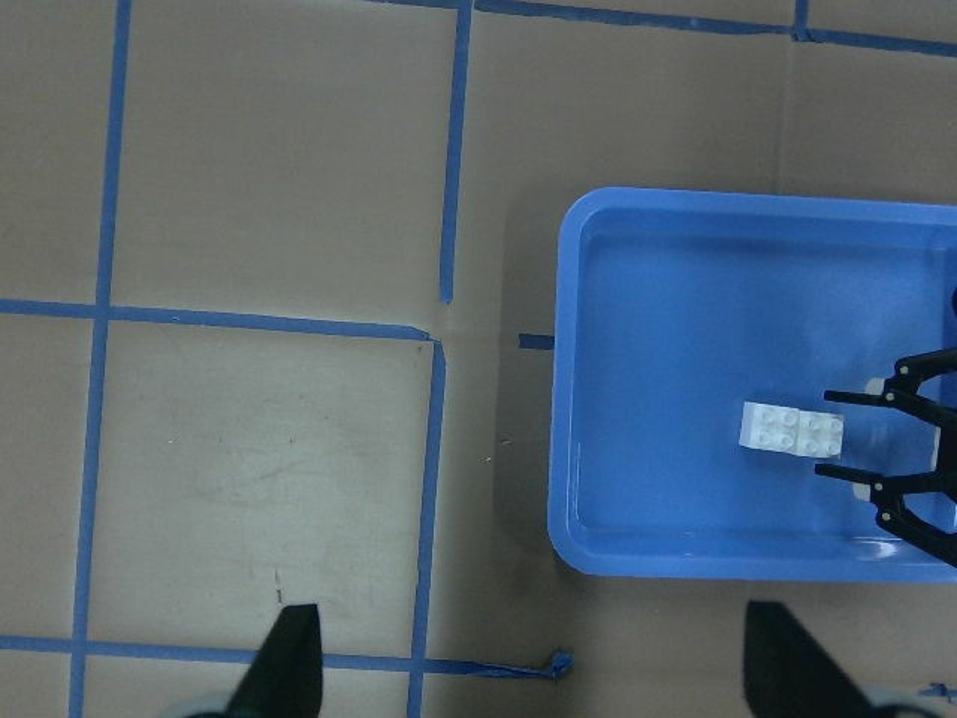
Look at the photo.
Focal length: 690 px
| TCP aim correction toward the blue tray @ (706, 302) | 5.9 inches to the right; 2.4 inches up |
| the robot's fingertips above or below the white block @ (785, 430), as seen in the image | below |
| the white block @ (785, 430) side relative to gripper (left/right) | right |
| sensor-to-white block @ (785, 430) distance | 19.5 inches |
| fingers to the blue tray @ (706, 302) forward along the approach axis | 14.3 inches |
